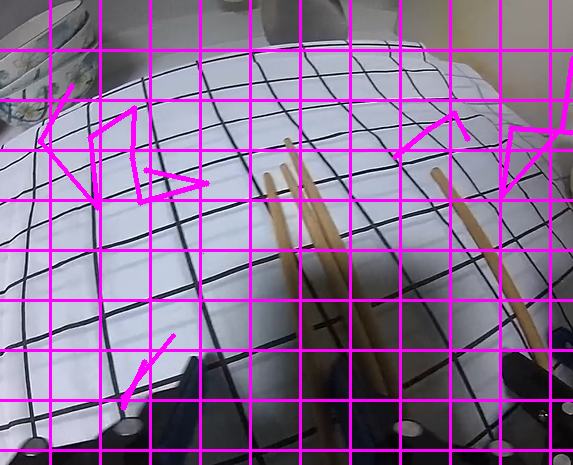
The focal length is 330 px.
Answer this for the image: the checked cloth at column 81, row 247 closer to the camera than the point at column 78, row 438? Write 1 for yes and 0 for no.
0
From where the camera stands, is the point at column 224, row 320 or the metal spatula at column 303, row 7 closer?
the point at column 224, row 320
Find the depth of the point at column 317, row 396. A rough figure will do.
about 11 centimeters
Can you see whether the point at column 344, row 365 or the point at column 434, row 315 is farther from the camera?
the point at column 434, row 315
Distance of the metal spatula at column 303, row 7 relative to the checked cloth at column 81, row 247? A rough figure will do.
about 29 centimeters
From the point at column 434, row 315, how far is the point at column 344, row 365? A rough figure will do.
about 6 centimeters
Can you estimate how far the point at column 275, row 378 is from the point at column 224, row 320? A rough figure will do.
about 3 centimeters
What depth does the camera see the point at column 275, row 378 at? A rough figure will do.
about 12 centimeters
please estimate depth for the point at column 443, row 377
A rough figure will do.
about 12 centimeters
